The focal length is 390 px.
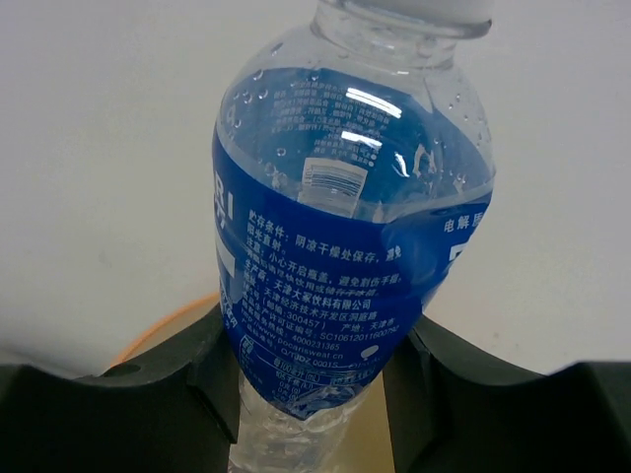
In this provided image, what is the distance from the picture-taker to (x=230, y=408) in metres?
0.102

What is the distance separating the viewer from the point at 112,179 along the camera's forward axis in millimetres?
380

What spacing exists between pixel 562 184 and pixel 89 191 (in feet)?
1.397

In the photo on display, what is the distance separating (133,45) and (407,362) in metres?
0.332

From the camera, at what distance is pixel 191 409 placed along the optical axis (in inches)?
2.83

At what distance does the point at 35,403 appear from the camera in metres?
0.037

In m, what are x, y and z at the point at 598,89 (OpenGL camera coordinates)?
(0.164, 0.090, -0.227)

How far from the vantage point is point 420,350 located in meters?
0.088

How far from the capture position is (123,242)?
415mm

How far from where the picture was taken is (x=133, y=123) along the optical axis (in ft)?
1.122

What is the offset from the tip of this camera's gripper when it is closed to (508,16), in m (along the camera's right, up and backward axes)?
(0.111, 0.153, -0.075)

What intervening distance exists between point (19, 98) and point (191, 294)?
9.91 inches

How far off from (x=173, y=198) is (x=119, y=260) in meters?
0.122

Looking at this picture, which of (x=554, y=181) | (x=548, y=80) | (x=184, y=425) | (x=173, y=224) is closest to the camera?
(x=184, y=425)

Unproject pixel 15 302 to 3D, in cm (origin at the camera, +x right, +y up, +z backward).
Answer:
(-43.2, -8.5, -53.9)

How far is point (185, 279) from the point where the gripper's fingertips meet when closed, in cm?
29.7

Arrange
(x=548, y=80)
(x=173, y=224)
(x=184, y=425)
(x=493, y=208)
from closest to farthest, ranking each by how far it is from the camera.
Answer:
(x=184, y=425)
(x=548, y=80)
(x=493, y=208)
(x=173, y=224)

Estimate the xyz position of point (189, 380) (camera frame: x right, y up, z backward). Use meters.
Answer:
(-0.025, -0.026, -0.072)

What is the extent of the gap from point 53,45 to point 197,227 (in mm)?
196

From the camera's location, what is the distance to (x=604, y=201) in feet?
0.833

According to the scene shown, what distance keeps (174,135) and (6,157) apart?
0.742ft

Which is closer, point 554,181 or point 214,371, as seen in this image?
point 214,371

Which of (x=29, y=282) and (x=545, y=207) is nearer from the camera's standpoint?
(x=545, y=207)

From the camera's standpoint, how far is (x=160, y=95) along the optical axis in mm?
320

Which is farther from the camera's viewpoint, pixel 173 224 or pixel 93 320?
pixel 93 320

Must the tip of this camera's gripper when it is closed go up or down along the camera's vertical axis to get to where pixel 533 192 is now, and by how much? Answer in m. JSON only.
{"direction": "up", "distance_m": 0.055}

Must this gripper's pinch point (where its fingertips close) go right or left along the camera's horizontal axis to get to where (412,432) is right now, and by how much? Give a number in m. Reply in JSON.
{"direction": "right", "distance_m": 0.024}
